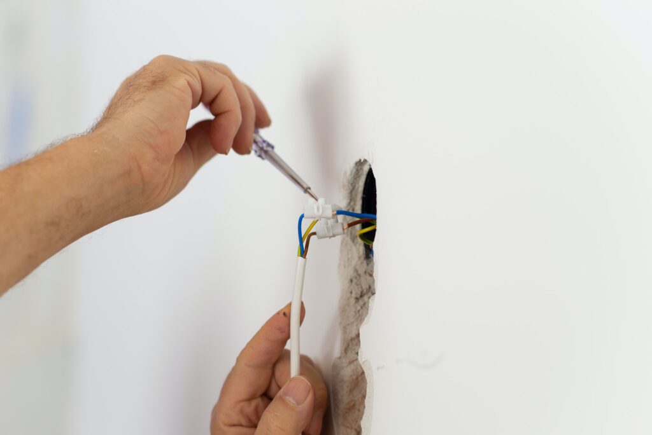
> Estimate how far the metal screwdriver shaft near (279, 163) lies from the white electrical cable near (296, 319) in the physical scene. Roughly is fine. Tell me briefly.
Roughly 0.12 metres.
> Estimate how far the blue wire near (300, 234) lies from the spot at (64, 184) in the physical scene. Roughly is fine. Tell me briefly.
Roughly 0.14 metres.
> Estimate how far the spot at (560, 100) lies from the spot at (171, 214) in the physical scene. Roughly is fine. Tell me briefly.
Roughly 0.44 metres.
